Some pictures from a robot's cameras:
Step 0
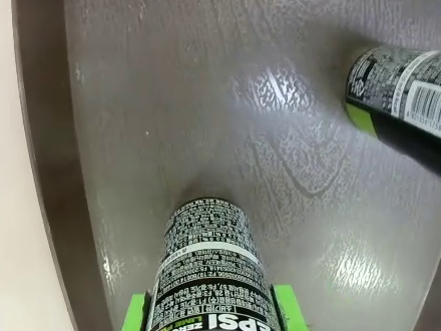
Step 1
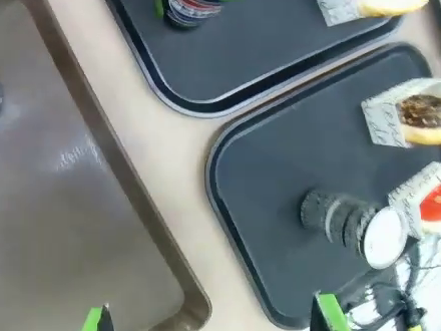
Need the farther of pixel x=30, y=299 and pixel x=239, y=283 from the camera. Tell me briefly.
Pixel x=239, y=283 is further away.
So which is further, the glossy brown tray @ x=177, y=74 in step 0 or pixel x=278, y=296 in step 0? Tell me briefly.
I think the glossy brown tray @ x=177, y=74 in step 0.
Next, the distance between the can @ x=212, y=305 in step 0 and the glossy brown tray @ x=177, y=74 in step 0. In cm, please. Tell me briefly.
Approximately 12.1 centimetres.
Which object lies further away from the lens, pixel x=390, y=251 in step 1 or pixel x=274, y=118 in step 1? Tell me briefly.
Farther: pixel x=274, y=118 in step 1
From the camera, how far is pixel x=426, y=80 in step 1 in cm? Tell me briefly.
41.2 centimetres.
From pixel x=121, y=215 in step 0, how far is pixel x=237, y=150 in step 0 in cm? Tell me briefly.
~7.9 centimetres
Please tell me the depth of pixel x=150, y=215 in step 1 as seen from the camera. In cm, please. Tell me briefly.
32.6 centimetres from the camera.
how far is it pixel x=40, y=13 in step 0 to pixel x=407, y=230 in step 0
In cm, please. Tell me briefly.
Around 25.8 centimetres, point to point.
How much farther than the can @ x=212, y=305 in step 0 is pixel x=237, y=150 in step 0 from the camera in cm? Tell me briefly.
9.5 centimetres, approximately.
